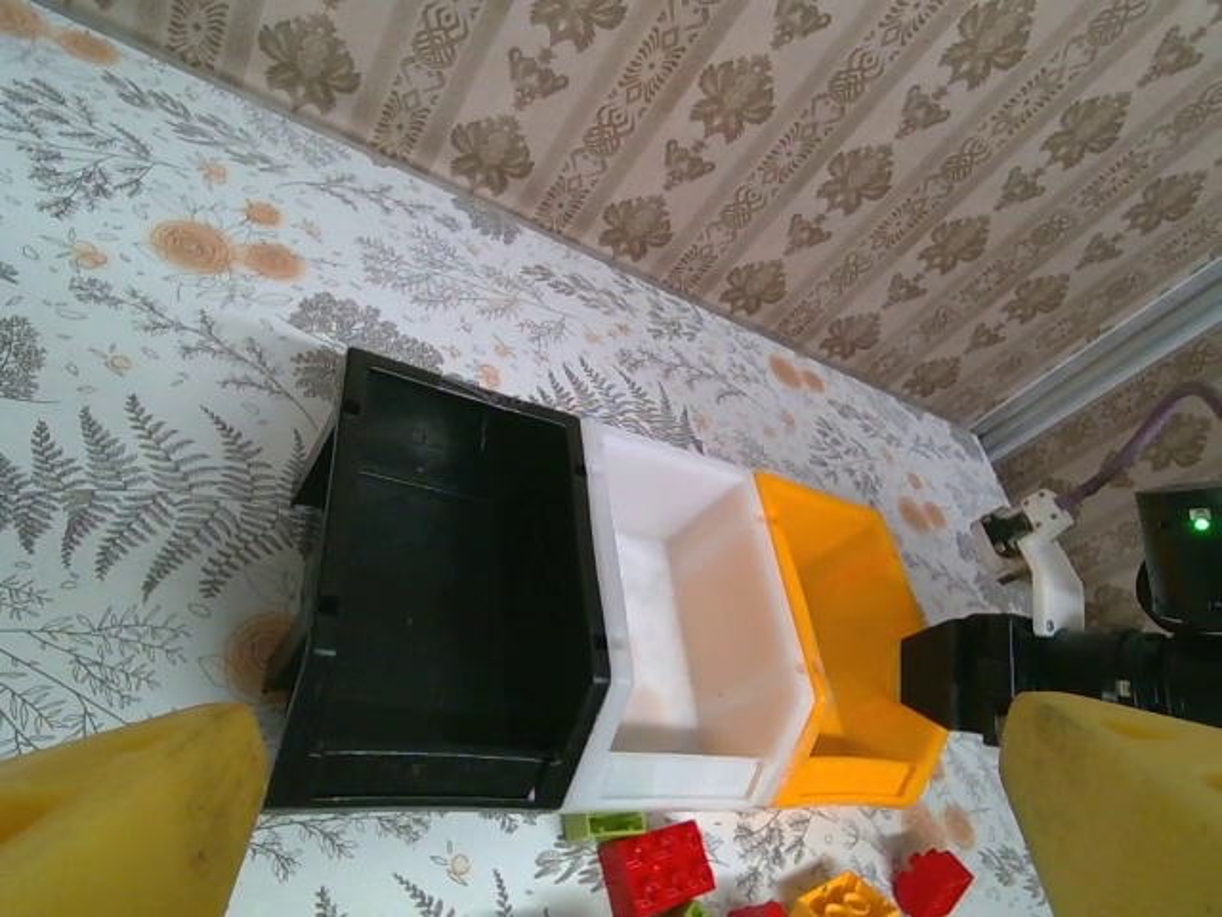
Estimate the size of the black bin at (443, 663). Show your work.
Physical size ~ 18.2 cm
Edges: (436, 805), (442, 378)
Apparent size = sqrt((442 - 436)**2 + (805 - 378)**2) = 427 px
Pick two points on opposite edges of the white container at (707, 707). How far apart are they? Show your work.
Physical size ~ 18.3 cm
Edges: (685, 809), (703, 458)
Apparent size = sqrt((703 - 685)**2 + (809 - 458)**2) = 351 px
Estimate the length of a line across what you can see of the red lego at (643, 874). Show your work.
Physical size ~ 4.9 cm
Edges: (605, 885), (705, 859)
Apparent size = sqrt((705 - 605)**2 + (885 - 859)**2) = 103 px
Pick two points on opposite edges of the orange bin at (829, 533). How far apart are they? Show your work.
Physical size ~ 18.1 cm
Edges: (846, 502), (862, 804)
Apparent size = sqrt((862 - 846)**2 + (804 - 502)**2) = 302 px
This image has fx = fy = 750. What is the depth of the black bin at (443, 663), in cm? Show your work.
Distance = focal length * physical size / apparent size = 750 * 18.2 / 427 = 32.0 cm
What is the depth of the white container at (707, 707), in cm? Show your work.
Distance = focal length * physical size / apparent size = 750 * 18.3 / 351 = 39.1 cm
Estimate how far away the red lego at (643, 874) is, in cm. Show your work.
Distance = focal length * physical size / apparent size = 750 * 4.9 / 103 = 35.7 cm
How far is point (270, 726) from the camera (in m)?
0.30
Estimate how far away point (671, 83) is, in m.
0.56
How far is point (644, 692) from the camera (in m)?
0.41
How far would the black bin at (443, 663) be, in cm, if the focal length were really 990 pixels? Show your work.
Distance = focal length * physical size / apparent size = 990 * 18.2 / 427 = 42.2 cm
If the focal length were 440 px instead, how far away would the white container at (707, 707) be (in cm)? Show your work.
Distance = focal length * physical size / apparent size = 440 * 18.3 / 351 = 22.9 cm
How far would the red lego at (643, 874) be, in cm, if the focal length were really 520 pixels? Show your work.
Distance = focal length * physical size / apparent size = 520 * 4.9 / 103 = 24.7 cm
